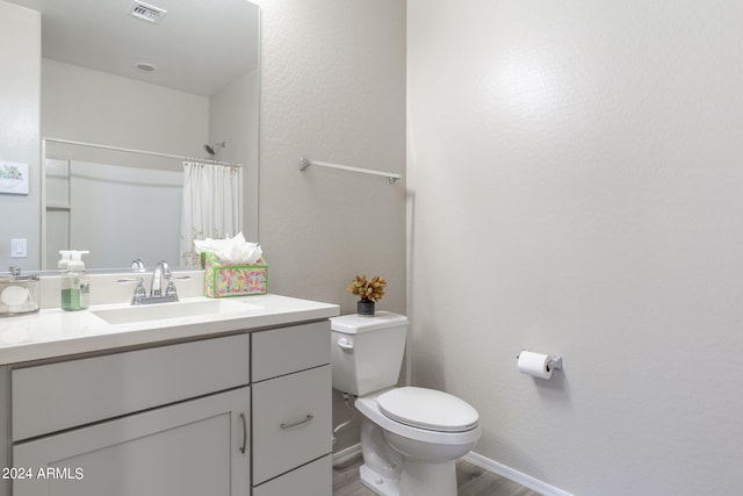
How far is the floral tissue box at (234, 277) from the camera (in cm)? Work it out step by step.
Edge pixels: (204, 275), (268, 275)
Real size ≈ 24.2 cm
Apparent size = 268 - 204 = 64 px
Focal length ≈ 390 px
Distance from the camera = focal length * real size / apparent size = 390 * 24.2 / 64 = 147.5 cm
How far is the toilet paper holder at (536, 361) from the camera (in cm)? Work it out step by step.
Edge pixels: (517, 360), (562, 360)
Real size ≈ 18.6 cm
Apparent size = 562 - 517 = 45 px
Distance from the camera = focal length * real size / apparent size = 390 * 18.6 / 45 = 161.2 cm
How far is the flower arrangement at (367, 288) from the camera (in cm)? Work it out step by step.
Edge pixels: (347, 288), (386, 288)
Real size ≈ 18.5 cm
Apparent size = 386 - 347 = 39 px
Distance from the camera = focal length * real size / apparent size = 390 * 18.5 / 39 = 185.0 cm
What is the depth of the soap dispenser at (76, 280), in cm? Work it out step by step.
Edge pixels: (75, 250), (75, 311)
Real size ≈ 18.0 cm
Apparent size = 311 - 250 = 61 px
Distance from the camera = focal length * real size / apparent size = 390 * 18.0 / 61 = 115.1 cm
